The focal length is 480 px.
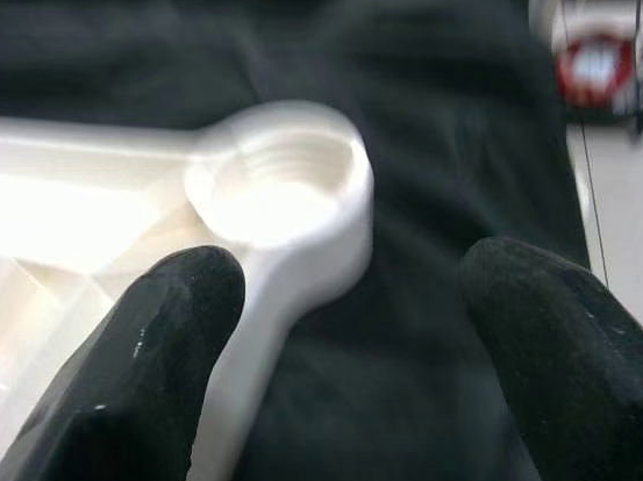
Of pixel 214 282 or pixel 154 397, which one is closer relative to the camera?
pixel 154 397

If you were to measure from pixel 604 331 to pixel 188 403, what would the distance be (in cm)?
6.0

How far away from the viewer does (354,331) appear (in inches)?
5.21

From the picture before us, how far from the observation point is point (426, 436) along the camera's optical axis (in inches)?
4.33

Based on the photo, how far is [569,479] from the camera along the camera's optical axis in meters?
0.065

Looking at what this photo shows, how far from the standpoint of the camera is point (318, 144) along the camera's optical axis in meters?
0.158

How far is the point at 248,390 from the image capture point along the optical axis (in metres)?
0.127

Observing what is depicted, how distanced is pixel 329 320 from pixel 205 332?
0.062 meters

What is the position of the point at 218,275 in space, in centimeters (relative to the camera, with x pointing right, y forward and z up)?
(-1.9, 8.9, -0.7)

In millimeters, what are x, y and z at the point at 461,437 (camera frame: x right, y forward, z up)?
(32, 108, -45)

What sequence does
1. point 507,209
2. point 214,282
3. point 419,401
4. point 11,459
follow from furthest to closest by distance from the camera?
point 507,209 → point 419,401 → point 214,282 → point 11,459

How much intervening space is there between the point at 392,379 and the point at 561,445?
0.056m

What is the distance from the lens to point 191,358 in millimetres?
73

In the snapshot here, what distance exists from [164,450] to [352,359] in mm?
70

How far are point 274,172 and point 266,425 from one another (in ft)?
0.267

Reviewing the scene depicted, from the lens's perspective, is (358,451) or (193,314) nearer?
(193,314)

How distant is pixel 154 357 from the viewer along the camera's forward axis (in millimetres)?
62

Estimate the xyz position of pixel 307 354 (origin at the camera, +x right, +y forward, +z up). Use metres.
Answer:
(-0.004, 0.132, -0.032)

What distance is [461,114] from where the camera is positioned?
0.602 ft

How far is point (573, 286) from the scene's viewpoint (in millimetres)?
71

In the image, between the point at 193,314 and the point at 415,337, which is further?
the point at 415,337

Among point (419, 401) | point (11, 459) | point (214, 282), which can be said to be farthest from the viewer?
point (419, 401)

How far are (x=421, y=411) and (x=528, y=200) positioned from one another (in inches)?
3.23
